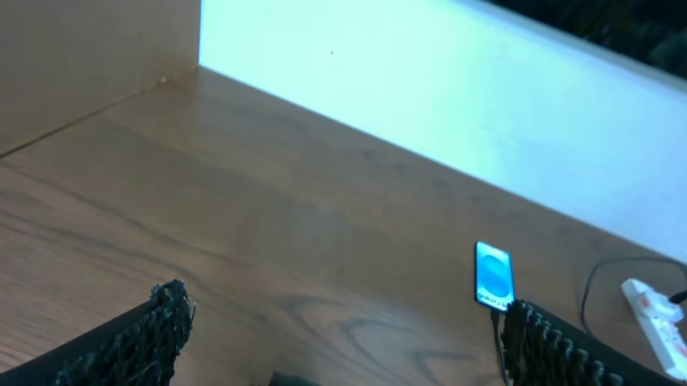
Could you tell me how far apart the spot at pixel 125,256 and the spot at pixel 371,367 really are?
A) 11 centimetres
B) 20 centimetres
C) 68 centimetres
D) 37 centimetres
-> D) 37 centimetres
camera distance: the spot at pixel 229,166 less than the spot at pixel 421,132?
A) Yes
B) No
-> A) Yes
Please tell me whether the spot at pixel 371,367 or the spot at pixel 261,258 is farther from the camera.
A) the spot at pixel 261,258
B) the spot at pixel 371,367
-> A) the spot at pixel 261,258
Say the depth of the spot at pixel 540,282.
A) 206 centimetres
B) 69 centimetres
C) 120 centimetres
-> B) 69 centimetres
Please compute the straight-line distance between the spot at pixel 229,166 and the spot at pixel 436,211.
A) 44 centimetres
B) 21 centimetres
-> A) 44 centimetres
What distance is the spot at pixel 436,211 from the camera at?
A) 77 centimetres
B) 138 centimetres
C) 444 centimetres
D) 247 centimetres
-> A) 77 centimetres
